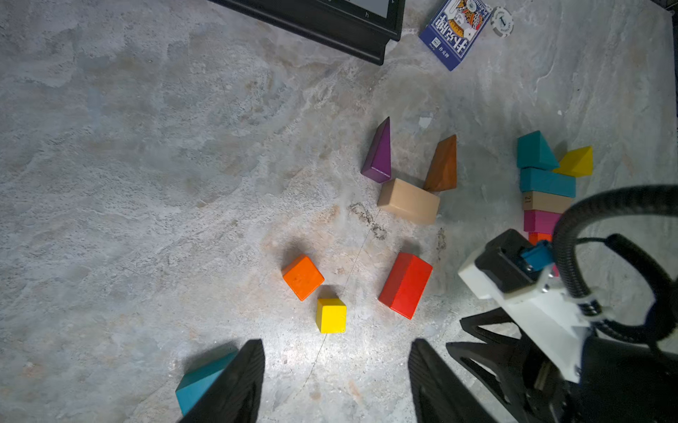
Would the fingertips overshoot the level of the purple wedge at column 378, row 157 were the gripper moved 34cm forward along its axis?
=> Yes
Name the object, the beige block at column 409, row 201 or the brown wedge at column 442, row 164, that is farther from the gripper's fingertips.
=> brown wedge
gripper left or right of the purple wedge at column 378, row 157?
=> left
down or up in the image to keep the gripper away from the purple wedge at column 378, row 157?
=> down
